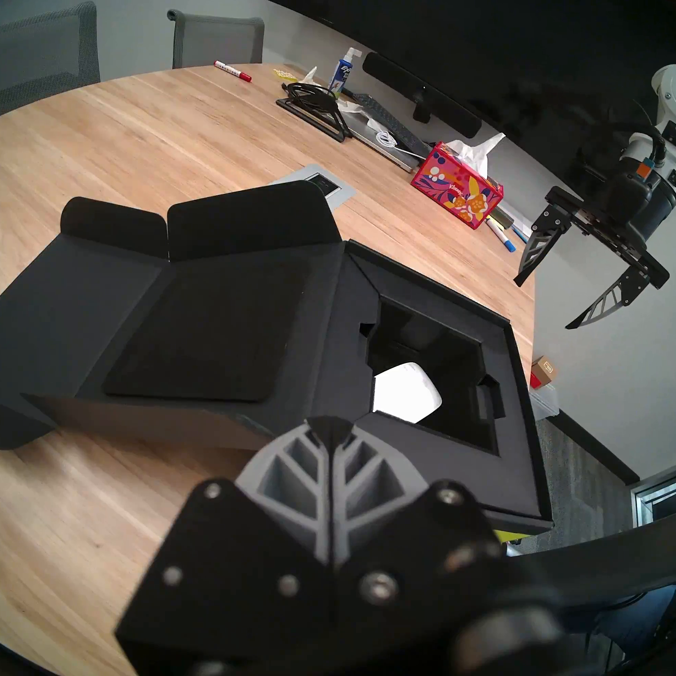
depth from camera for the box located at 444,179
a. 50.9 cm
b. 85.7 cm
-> b
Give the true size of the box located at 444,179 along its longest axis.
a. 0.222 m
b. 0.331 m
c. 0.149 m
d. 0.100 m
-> a
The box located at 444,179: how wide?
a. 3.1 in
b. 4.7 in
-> b
